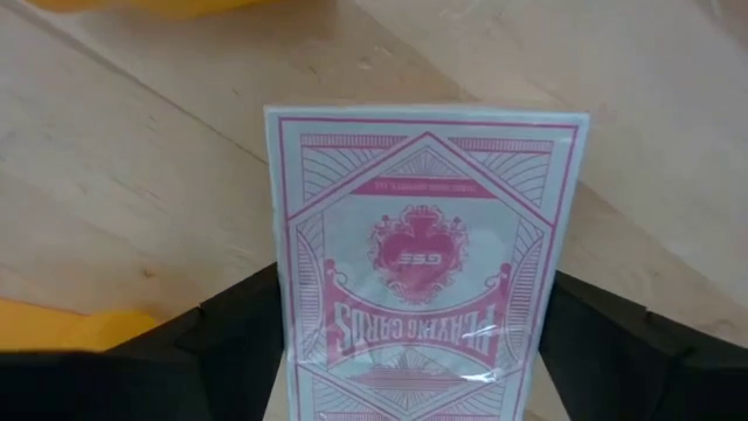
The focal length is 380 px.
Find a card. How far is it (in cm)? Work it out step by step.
Position in the image: (424, 191)
Endpoints: (278, 263), (555, 263)
Apparent size = 555 - 278 = 277 px
Actual size ~ 6.3 cm
Distance = focal length * actual size / apparent size = 380 * 6.3 / 277 = 8.6 cm
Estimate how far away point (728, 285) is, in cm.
10.8
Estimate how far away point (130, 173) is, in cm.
9.8
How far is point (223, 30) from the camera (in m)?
0.085
